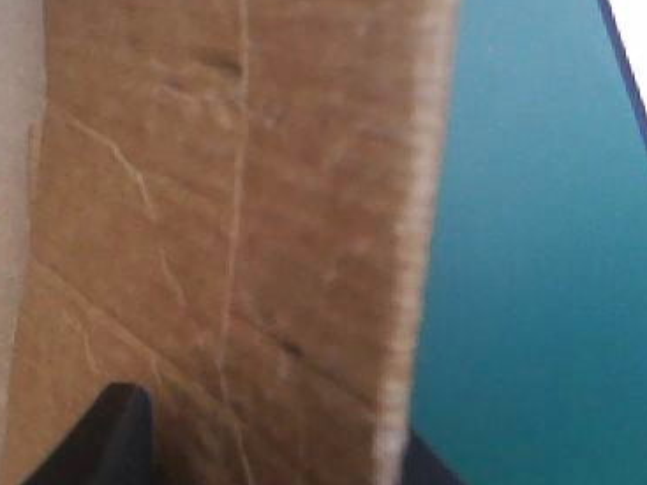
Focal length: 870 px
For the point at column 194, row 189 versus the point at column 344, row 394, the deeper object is the point at column 194, row 189.
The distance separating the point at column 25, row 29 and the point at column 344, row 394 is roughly 11 centimeters.
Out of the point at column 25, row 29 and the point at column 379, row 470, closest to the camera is the point at column 379, row 470.
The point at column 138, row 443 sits 10 centimeters from the camera.
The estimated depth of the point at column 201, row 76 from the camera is 11 centimeters.
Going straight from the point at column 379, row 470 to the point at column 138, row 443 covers 3 centimeters.
